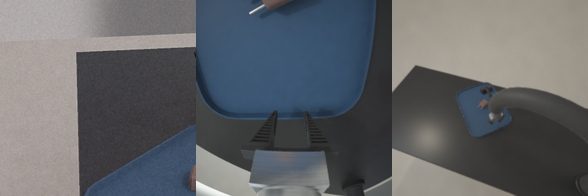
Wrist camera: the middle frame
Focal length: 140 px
Question: Which lies at a shorter distance from the camera: pixel <385, 38> or pixel <237, 138>? Reply in plain English.
Answer: Pixel <385, 38>, I think.

Question: Is the tray @ <278, 51> or is pixel <238, 112> the farther one from the camera? Reply in plain English.
Answer: I'd go with pixel <238, 112>.

Question: I need to know which is nearer the camera, pixel <334, 115> or pixel <220, 163>. Reply in plain English.
Answer: Closer: pixel <334, 115>

Question: What's the distance to pixel <242, 24> from the camera position? Reply in plain English.
Answer: The camera is 12.5 centimetres from pixel <242, 24>.

